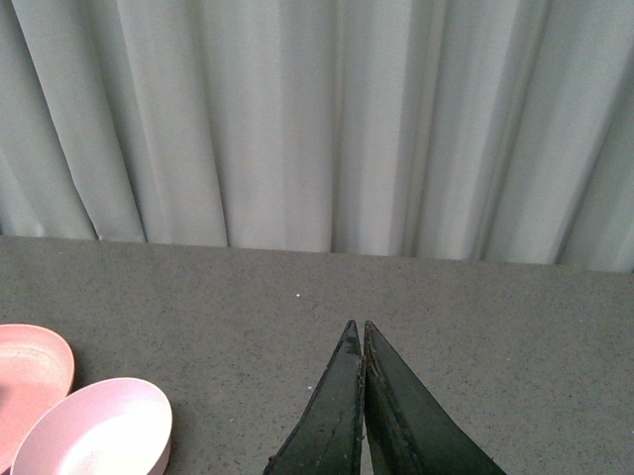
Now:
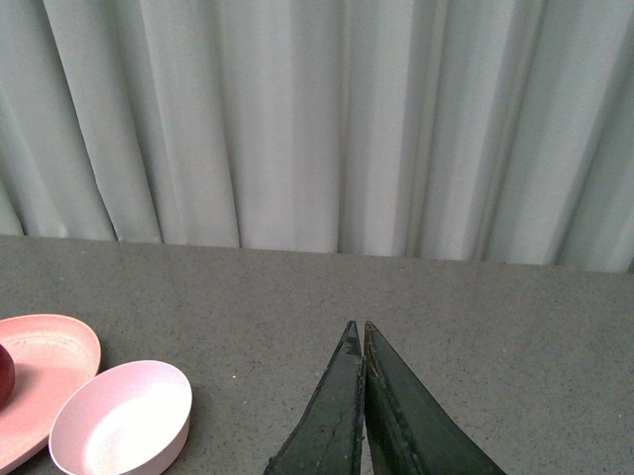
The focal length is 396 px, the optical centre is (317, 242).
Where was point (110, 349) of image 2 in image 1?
[86, 362]
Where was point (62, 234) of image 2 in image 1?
[39, 232]
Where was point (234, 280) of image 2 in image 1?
[221, 283]
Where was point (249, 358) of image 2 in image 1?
[236, 370]
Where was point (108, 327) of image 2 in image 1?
[85, 336]
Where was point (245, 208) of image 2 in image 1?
[233, 205]
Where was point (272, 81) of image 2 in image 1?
[260, 69]
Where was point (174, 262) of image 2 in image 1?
[158, 263]
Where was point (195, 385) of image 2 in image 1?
[178, 401]
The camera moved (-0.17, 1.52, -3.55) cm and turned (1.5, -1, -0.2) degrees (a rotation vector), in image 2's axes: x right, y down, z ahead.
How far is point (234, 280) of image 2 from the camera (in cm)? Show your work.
Match in image 1: (221, 283)
Lens distortion: small
Corrected for the turn = (221, 283) rotated by (-1.5, 1, 0.2) degrees = (228, 293)
Disparity in y = 293 - 280 = 13 px
Pixels from centre = 293 - 242 = 51 px
Depth = (focal length * move down - pixels from centre * move ahead) / disparity = (396 * 1.52 - 51 * (-3.55)) / 13 = (601.92 - (-181.05)) / 13 = 782.97 / 13 = 60.2 cm
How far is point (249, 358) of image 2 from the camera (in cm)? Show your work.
Match in image 1: (236, 370)
Lens distortion: small
Corrected for the turn = (236, 370) rotated by (-1.5, 1, 0.2) degrees = (242, 381)
Disparity in y = 381 - 358 = 23 px
Pixels from centre = 381 - 242 = 139 px
Depth = (focal length * move down - pixels from centre * move ahead) / disparity = (396 * 1.52 - 139 * (-3.55)) / 23 = (601.92 - (-493.45)) / 23 = 1095.37 / 23 = 47.6 cm
